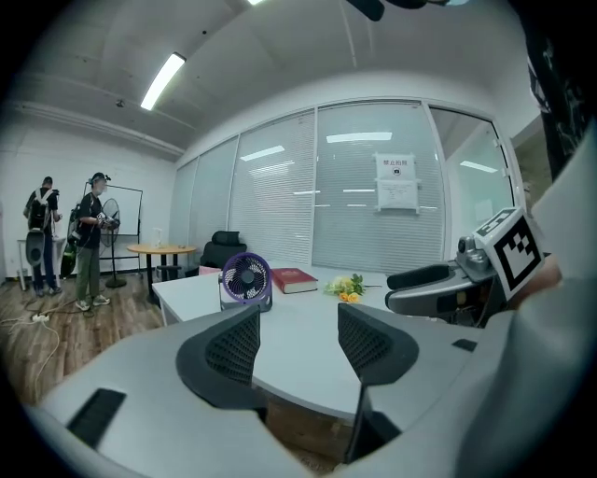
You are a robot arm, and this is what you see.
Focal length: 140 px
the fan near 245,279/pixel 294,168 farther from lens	Pixel 294,168.
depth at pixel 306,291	63.1 cm.
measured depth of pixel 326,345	28.6 cm.
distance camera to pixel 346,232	112.5 cm.
